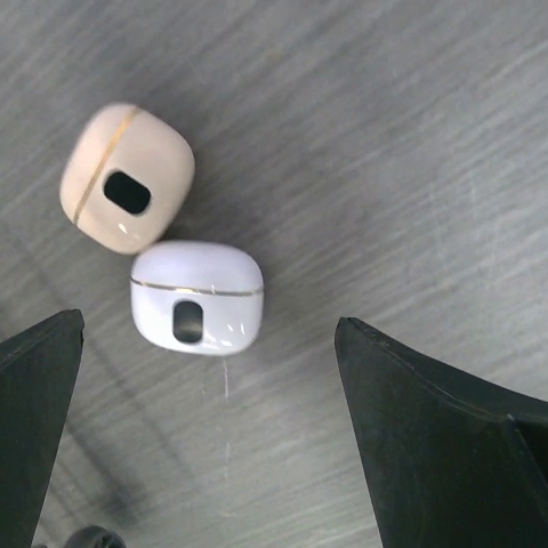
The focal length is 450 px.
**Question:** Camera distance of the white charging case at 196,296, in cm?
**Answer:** Estimated at 16.9 cm.

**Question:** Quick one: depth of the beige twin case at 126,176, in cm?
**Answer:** About 16.3 cm from the camera.

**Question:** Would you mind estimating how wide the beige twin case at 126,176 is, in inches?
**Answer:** I'd estimate 1.7 in.

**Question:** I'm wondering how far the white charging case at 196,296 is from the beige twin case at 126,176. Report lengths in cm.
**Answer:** ~5.1 cm

